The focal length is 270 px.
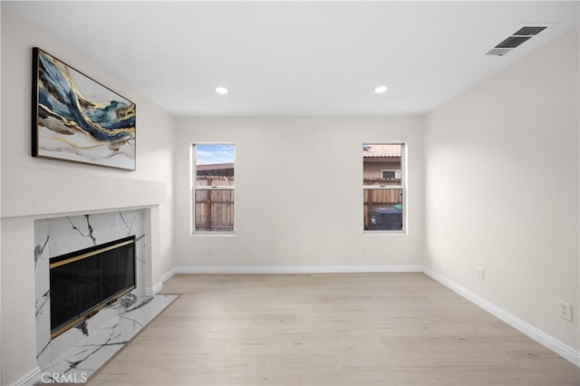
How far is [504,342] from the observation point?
2326 millimetres

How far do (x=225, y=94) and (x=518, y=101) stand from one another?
3.06m

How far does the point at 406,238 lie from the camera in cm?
436

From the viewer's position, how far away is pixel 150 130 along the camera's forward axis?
3.57 m

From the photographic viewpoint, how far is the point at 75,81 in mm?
2250

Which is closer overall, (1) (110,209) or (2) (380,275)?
(1) (110,209)

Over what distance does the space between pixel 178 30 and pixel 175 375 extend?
2.52 m

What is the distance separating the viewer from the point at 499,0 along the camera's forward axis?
1738mm

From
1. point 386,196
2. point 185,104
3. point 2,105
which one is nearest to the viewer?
point 2,105

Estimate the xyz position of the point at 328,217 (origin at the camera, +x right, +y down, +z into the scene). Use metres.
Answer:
(0.62, 0.40, 4.33)

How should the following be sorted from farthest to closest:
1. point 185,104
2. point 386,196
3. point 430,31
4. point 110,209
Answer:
point 386,196 > point 185,104 > point 110,209 > point 430,31

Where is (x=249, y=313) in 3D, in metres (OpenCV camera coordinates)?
(-0.43, 1.29, 2.89)

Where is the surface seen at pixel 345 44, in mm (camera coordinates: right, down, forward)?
(458, -1217, 2229)

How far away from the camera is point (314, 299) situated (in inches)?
129

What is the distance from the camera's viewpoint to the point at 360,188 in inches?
171

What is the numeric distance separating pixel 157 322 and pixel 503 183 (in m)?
3.73

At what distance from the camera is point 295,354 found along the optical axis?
7.07ft

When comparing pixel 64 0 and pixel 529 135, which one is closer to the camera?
pixel 64 0

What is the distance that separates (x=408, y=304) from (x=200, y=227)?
321 centimetres

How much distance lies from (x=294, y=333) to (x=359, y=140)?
3.02 m

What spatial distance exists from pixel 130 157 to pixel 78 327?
1.72 m

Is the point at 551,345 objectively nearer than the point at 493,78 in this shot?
Yes

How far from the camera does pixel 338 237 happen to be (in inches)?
171
